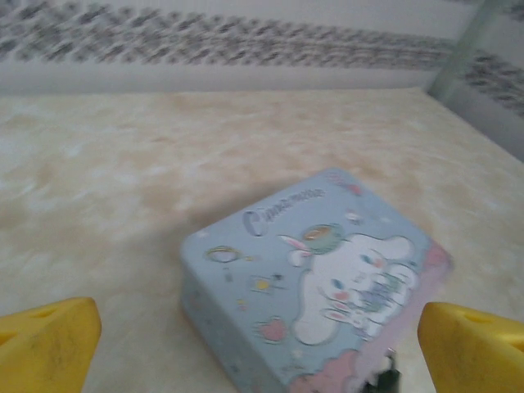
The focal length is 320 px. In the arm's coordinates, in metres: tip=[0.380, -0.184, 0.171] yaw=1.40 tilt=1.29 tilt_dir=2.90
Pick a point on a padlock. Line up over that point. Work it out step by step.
Padlock: pixel (385, 377)
Where the gripper would land: below the image
Error right in the image ≈ 0.120 m
Error up in the image ≈ 0.033 m
Image right, in the arm's axes = (cos(yaw), sin(yaw)) = (cos(1.40), sin(1.40)) = (0.170, 0.985)
Image up, in the arm's axes = (-sin(yaw), cos(yaw)) = (-0.985, 0.170)
Move = error right * image right + error up * image up = 0.120 * (0.170, 0.985) + 0.033 * (-0.985, 0.170) = (-0.012, 0.124) m
Target = tip + move = (0.380, -0.184) + (-0.012, 0.124) = (0.368, -0.060) m
Length of the move = sqrt((-0.012)^2 + 0.124^2) = 0.125 m
Lined up before moving (within 0.02 m)? 0.125 >= 0.02, so no
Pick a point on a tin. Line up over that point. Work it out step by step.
Tin: pixel (319, 278)
Where the gripper would land: below the image
Error right in the image ≈ 0.059 m
Error up in the image ≈ 0.073 m
Image right, in the arm's axes = (cos(yaw), sin(yaw)) = (cos(1.40), sin(1.40)) = (0.170, 0.985)
Image up, in the arm's axes = (-sin(yaw), cos(yaw)) = (-0.985, 0.170)
Move = error right * image right + error up * image up = 0.059 * (0.170, 0.985) + 0.073 * (-0.985, 0.170) = (-0.062, 0.071) m
Target = tip + move = (0.380, -0.184) + (-0.062, 0.071) = (0.318, -0.113) m
Length of the move = sqrt((-0.062)^2 + 0.071^2) = 0.094 m
Lined up before moving (within 0.02 m)? 0.094 >= 0.02, so no
